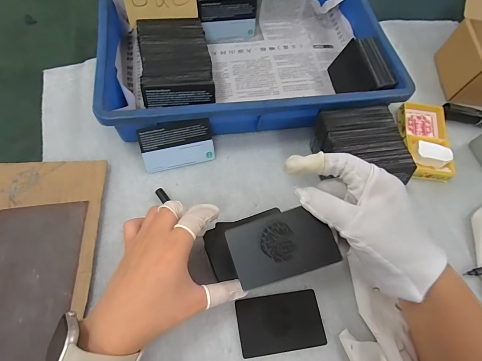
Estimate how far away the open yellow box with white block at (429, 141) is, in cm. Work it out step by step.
Edges: (418, 103), (434, 180)
Physical size ≈ 10.3 cm
Apparent size = sqrt((434 - 418)^2 + (180 - 103)^2) = 79 px
Focal length ≈ 280 px
Depth = focal length * physical size / apparent size = 280 * 10.3 / 79 = 36.5 cm
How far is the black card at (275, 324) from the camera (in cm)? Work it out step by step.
Edges: (238, 330), (321, 317)
Physical size ≈ 8.5 cm
Apparent size = sqrt((321 - 238)^2 + (330 - 317)^2) = 84 px
Depth = focal length * physical size / apparent size = 280 * 8.5 / 84 = 28.3 cm
